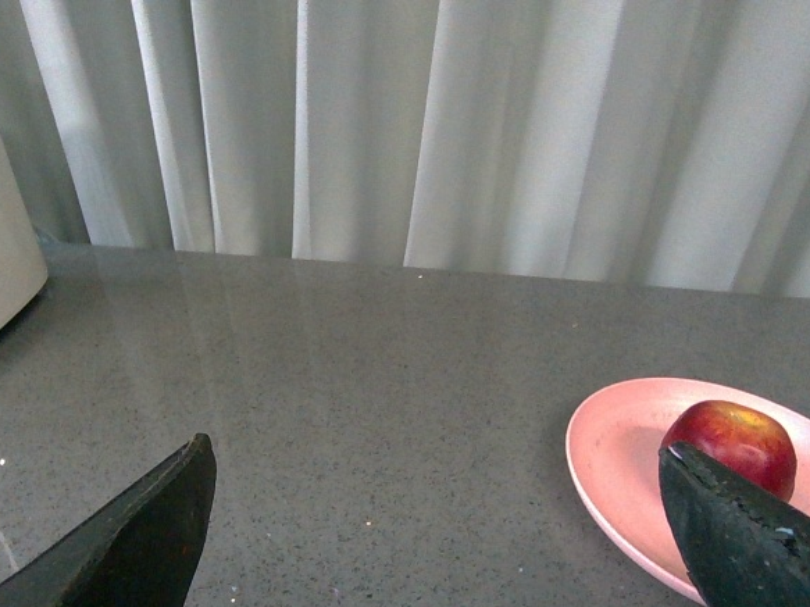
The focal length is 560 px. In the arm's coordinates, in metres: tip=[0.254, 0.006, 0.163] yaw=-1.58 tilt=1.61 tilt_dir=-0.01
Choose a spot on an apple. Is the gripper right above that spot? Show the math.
Apple: at (731, 442)
Going straight down, the gripper lands: below the picture
Offset right in the picture ≈ 0.223 m
Offset up in the picture ≈ 0.206 m
Picture right, in the arm's axes = (cos(yaw), sin(yaw)) = (cos(-1.58), sin(-1.58)) = (-0.009, -1.000)
Picture up, in the arm's axes = (-sin(yaw), cos(yaw)) = (1.000, -0.009)
Move = offset right × picture right + offset up × picture up = 0.223 × (-0.009, -1.000) + 0.206 × (1.000, -0.009) = (0.204, -0.225) m
New position = tip + move = (0.254, 0.006) + (0.204, -0.225) = (0.458, -0.219) m
Distance to move = √(0.204² + (-0.225)²) = 0.304 m
Lined up (within 0.02 m)? 0.304 ≥ 0.02, so no
